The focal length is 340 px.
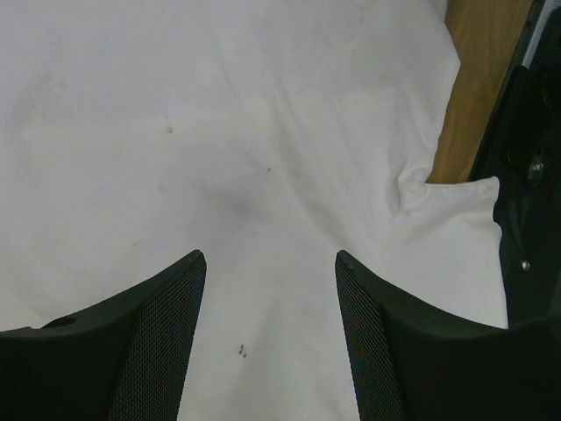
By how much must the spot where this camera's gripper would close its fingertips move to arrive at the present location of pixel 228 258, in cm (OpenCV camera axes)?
(-3.2, 1.2, 9.6)

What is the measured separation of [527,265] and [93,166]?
38.4 centimetres

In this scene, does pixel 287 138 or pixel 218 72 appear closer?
pixel 218 72

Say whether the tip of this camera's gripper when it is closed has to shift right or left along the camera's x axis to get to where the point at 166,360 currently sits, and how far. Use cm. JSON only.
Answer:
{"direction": "left", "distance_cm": 2.8}

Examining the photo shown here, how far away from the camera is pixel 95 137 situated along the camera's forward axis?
223mm

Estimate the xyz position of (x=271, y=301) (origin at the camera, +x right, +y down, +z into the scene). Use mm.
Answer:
(-8, 62, 248)

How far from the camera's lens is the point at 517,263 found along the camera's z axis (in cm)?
32.5

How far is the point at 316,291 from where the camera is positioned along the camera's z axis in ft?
0.856

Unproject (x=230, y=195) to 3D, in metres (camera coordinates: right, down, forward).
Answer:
(-0.038, -0.014, 0.254)

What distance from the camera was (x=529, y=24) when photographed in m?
0.357

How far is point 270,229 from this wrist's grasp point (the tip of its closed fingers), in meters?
0.107

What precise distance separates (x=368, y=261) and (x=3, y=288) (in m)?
0.250

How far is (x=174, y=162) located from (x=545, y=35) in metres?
0.402

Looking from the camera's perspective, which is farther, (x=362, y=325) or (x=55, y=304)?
(x=55, y=304)

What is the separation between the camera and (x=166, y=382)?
0.099 metres

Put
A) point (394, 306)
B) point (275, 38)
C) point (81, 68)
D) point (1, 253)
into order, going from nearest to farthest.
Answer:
1. point (394, 306)
2. point (1, 253)
3. point (81, 68)
4. point (275, 38)

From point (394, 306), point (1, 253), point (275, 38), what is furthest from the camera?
point (275, 38)

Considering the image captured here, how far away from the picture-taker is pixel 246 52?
255mm

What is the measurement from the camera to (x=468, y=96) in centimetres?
32.8

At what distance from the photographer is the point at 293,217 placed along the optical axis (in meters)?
0.260

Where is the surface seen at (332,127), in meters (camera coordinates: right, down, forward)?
(0.040, -0.070, 0.277)

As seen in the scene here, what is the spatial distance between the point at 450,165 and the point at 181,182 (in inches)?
9.50

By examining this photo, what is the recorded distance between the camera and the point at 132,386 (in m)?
0.078

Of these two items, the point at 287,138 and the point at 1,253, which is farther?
the point at 287,138

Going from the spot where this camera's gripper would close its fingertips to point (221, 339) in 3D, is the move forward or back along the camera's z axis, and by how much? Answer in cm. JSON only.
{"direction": "forward", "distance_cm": 8.8}

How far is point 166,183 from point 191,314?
0.137m

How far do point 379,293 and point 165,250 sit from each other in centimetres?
17.9
